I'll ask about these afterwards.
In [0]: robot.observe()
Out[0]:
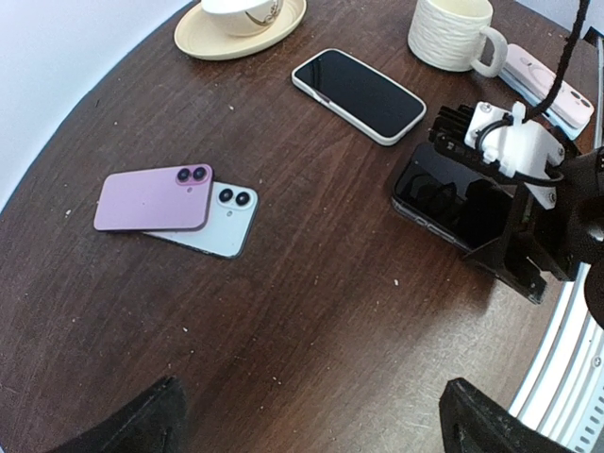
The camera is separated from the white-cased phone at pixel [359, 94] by three hundred twenty-two millimetres.
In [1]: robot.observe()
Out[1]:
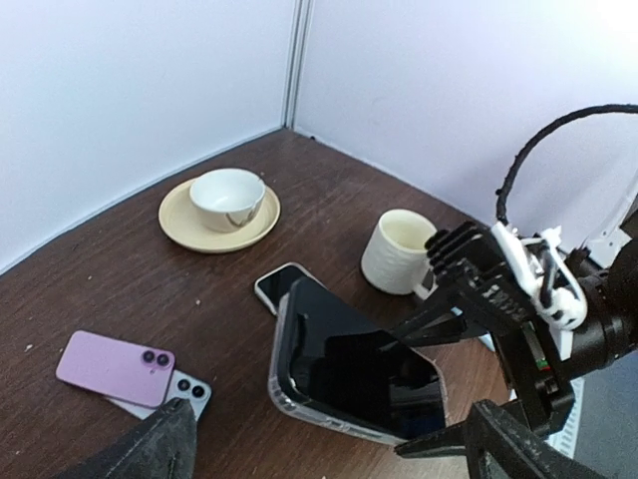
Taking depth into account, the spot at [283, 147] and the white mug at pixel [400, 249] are four hundred fifty-eight millimetres apart.
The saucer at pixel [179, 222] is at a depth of five hundred four millimetres.
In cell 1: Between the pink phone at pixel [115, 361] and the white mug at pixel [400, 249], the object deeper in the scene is the white mug.
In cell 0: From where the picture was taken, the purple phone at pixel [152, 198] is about three hundred one millimetres away.
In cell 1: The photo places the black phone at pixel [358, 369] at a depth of one hundred seventy-five millimetres.
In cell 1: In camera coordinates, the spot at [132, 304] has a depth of three hundred ninety-one millimetres.
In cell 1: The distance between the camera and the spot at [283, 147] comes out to seven hundred sixty-four millimetres.
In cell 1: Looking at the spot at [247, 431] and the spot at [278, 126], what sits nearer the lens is the spot at [247, 431].
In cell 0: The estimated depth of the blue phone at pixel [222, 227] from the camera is two hundred ninety-one millimetres.
